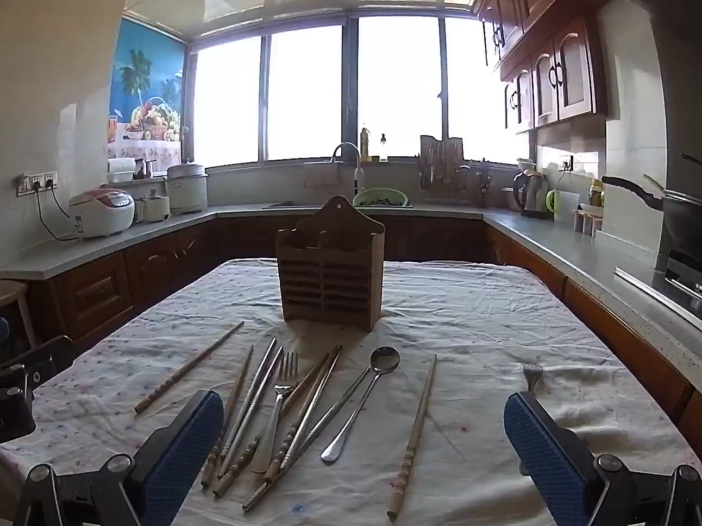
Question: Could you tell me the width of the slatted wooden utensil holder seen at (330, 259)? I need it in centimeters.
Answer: 15.5 cm wide.

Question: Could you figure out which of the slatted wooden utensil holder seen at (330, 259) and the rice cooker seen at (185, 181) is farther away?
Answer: The rice cooker sits farther back.

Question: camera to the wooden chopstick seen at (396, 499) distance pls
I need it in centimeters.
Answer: Estimated at 20.7 cm.

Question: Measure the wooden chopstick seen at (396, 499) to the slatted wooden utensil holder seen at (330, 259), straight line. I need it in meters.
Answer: 0.329 m

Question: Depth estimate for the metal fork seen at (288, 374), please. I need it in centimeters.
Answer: Maybe 37.0 cm.

